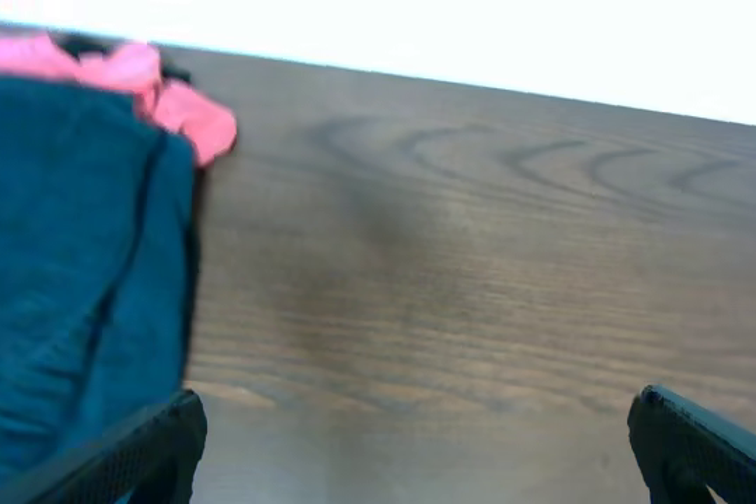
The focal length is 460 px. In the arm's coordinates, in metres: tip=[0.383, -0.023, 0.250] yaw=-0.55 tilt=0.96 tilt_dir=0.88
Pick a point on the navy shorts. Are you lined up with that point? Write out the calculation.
Navy shorts: pixel (66, 238)
Going straight down, the gripper lands at: (345, 470)
Gap right in the image: about -0.208 m
Gap up in the image: about 0.138 m
Image right, in the arm's axes = (cos(yaw), sin(yaw)) = (cos(-0.55), sin(-0.55)) = (0.853, -0.523)
Image up, in the arm's axes = (-sin(yaw), cos(yaw)) = (0.523, 0.853)
Move = gap right * image right + gap up * image up = -0.208 * (0.853, -0.523) + 0.138 * (0.523, 0.853) = (-0.105, 0.226) m
New position = tip + move = (0.383, -0.023) + (-0.105, 0.226) = (0.278, 0.203) m
Length of the move = sqrt((-0.105)^2 + 0.226^2) = 0.249 m
Lined up (within 0.02 m)? 0.249 >= 0.02, so no
